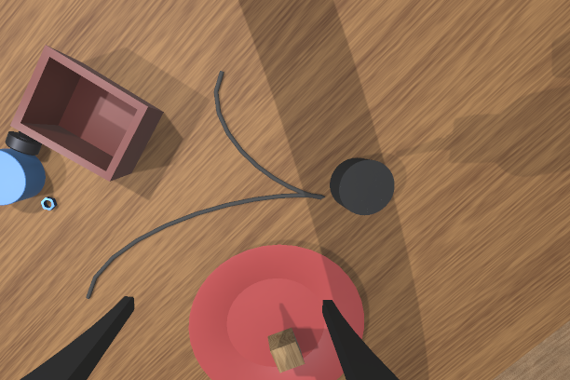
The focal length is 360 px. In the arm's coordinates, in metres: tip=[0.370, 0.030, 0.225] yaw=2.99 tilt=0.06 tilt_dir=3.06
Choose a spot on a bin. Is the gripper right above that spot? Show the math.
Bin: pixel (85, 115)
Where the gripper would land: (232, 190)
Error right in the image ≈ -0.151 m
Error up in the image ≈ 0.077 m
Image right, in the arm's axes = (cos(yaw), sin(yaw)) = (cos(2.99), sin(2.99)) = (-0.989, 0.151)
Image up, in the arm's axes = (-sin(yaw), cos(yaw)) = (-0.151, -0.989)
Move = error right × image right + error up × image up = -0.151 × (-0.989, 0.151) + 0.077 × (-0.151, -0.989) = (0.138, -0.099) m
Goal = tip + move = (0.370, 0.030) + (0.138, -0.099) = (0.508, -0.069) m
Length of the move = √(0.138² + (-0.099)²) = 0.170 m
Lined up (within 0.02 m)? 0.170 ≥ 0.02, so no
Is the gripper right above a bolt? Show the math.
Bolt: pixel (22, 143)
Where the gripper would land: (232, 190)
Error right in the image ≈ -0.204 m
Error up in the image ≈ 0.050 m
Image right, in the arm's axes = (cos(yaw), sin(yaw)) = (cos(2.99), sin(2.99)) = (-0.989, 0.151)
Image up, in the arm's axes = (-sin(yaw), cos(yaw)) = (-0.151, -0.989)
Move = error right × image right + error up × image up = -0.204 × (-0.989, 0.151) + 0.050 × (-0.151, -0.989) = (0.194, -0.080) m
Goal = tip + move = (0.370, 0.030) + (0.194, -0.080) = (0.564, -0.050) m
Length of the move = √(0.194² + (-0.080)²) = 0.210 m
Lined up (within 0.02 m)? 0.210 ≥ 0.02, so no
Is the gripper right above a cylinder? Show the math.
Cylinder: pixel (362, 185)
Where the gripper would land: (232, 190)
Error right in the image ≈ 0.131 m
Error up in the image ≈ 0.010 m
Image right, in the arm's axes = (cos(yaw), sin(yaw)) = (cos(2.99), sin(2.99)) = (-0.989, 0.151)
Image up, in the arm's axes = (-sin(yaw), cos(yaw)) = (-0.151, -0.989)
Move = error right × image right + error up × image up = 0.131 × (-0.989, 0.151) + 0.010 × (-0.151, -0.989) = (-0.131, 0.010) m
Goal = tip + move = (0.370, 0.030) + (-0.131, 0.010) = (0.239, 0.040) m
Length of the move = √((-0.131)² + 0.010²) = 0.131 m
Lined up (within 0.02 m)? 0.131 ≥ 0.02, so no
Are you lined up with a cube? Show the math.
Cube: pixel (285, 350)
Where the gripper would land: (232, 190)
Error right in the image ≈ 0.060 m
Error up in the image ≈ -0.178 m
Image right, in the arm's axes = (cos(yaw), sin(yaw)) = (cos(2.99), sin(2.99)) = (-0.989, 0.151)
Image up, in the arm's axes = (-sin(yaw), cos(yaw)) = (-0.151, -0.989)
Move = error right × image right + error up × image up = 0.060 × (-0.989, 0.151) + (-0.178) × (-0.151, -0.989) = (-0.032, 0.185) m
Goal = tip + move = (0.370, 0.030) + (-0.032, 0.185) = (0.338, 0.215) m
Length of the move = √((-0.032)² + 0.185²) = 0.188 m
Lined up (within 0.02 m)? 0.188 ≥ 0.02, so no
